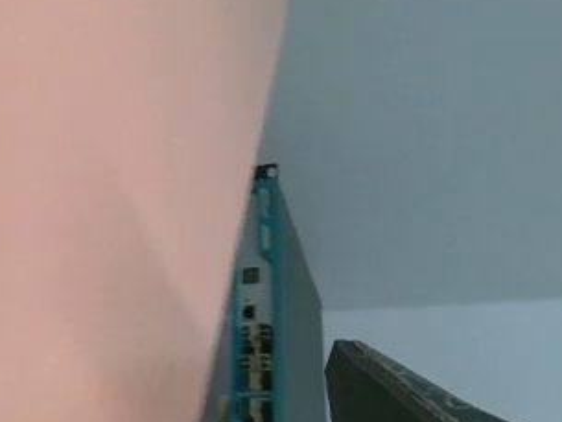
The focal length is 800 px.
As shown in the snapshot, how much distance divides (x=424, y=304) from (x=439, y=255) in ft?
0.365

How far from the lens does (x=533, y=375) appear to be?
100.5 centimetres

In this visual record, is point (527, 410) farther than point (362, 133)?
Yes

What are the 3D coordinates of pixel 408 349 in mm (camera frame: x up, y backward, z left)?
(-175, -1038, -155)

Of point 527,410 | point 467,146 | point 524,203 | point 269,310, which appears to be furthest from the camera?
point 527,410

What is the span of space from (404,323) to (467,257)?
13.2 cm

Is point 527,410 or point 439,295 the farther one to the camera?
point 439,295

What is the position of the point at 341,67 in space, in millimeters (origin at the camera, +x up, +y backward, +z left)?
(127, -741, -51)

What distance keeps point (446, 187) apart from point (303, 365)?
0.250 meters

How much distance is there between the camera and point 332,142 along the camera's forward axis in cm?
82.1

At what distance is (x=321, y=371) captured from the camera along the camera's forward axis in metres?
0.931

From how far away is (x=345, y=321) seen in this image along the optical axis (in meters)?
1.072

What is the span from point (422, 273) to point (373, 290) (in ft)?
0.222

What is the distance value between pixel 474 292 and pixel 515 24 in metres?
0.424

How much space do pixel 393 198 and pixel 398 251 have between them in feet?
0.338

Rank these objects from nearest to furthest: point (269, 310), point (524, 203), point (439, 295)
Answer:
point (269, 310) → point (524, 203) → point (439, 295)

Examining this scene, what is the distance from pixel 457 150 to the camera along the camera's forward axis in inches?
32.73

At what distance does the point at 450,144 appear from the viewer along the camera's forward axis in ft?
2.705

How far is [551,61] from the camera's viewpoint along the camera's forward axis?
29.29 inches

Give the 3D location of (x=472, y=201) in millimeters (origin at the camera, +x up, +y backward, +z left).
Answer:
(8, -900, -198)

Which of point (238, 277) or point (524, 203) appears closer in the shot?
point (238, 277)

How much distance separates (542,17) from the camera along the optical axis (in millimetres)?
705

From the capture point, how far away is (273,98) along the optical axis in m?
0.769
